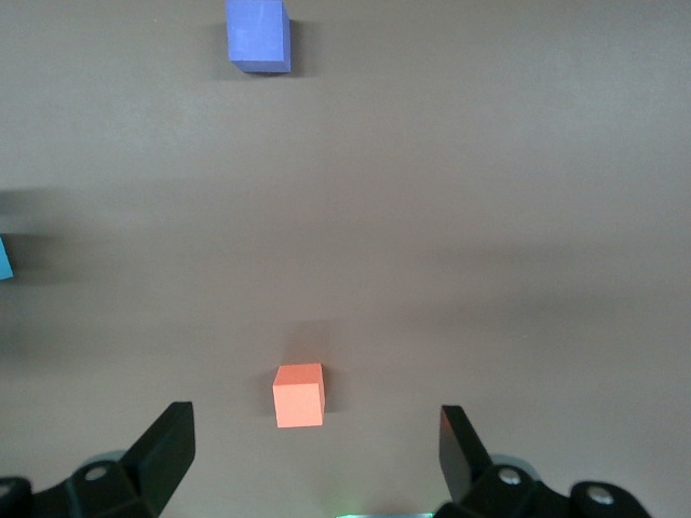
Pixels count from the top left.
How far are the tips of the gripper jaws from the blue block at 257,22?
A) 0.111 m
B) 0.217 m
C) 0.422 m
C
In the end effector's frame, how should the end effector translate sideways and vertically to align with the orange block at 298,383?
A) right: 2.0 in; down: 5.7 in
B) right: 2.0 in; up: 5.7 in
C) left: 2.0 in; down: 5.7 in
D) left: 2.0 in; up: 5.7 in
C
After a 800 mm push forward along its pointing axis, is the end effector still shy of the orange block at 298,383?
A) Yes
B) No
B
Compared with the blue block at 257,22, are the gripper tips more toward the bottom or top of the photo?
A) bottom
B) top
A
